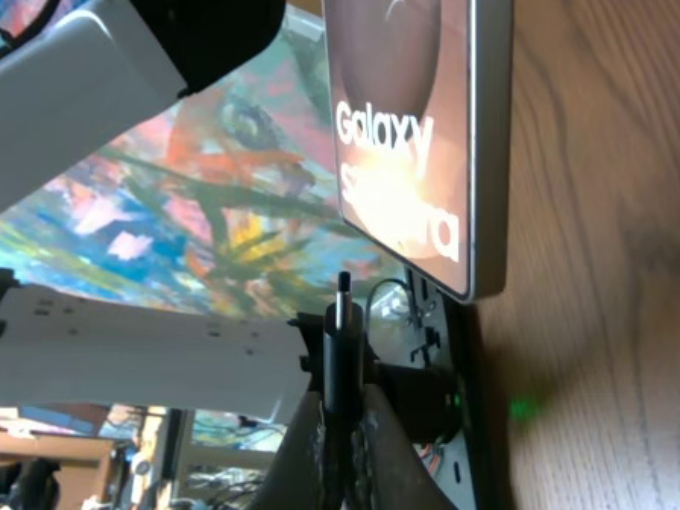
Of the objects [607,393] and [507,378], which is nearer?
[607,393]

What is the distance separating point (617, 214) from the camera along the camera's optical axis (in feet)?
1.137

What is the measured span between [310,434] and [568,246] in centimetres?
35.1

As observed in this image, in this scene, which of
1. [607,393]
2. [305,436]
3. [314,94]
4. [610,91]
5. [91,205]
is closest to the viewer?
[305,436]

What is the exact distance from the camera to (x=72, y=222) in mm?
1186

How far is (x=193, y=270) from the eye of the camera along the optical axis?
4.530ft

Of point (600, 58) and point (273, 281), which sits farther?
point (273, 281)

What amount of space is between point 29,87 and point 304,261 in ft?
3.735

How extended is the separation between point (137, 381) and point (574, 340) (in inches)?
11.77

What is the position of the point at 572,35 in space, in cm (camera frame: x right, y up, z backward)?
(19.9, 18.8, -42.0)

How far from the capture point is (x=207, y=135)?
943mm

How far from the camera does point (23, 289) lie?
300mm

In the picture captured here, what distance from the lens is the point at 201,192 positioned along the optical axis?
109.0 cm

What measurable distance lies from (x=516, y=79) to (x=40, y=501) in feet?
2.738

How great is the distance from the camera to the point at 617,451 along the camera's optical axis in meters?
0.311

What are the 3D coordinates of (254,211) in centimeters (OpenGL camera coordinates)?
(-20.1, 10.2, -115.2)

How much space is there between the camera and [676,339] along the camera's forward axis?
294 mm

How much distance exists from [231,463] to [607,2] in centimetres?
145.1

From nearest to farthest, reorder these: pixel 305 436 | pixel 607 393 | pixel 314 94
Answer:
pixel 305 436 < pixel 607 393 < pixel 314 94

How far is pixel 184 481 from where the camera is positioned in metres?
1.383

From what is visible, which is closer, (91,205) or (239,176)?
(239,176)

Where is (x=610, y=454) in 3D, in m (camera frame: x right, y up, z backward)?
(0.170, -0.125, -0.314)

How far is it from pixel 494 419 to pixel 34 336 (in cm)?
34.0
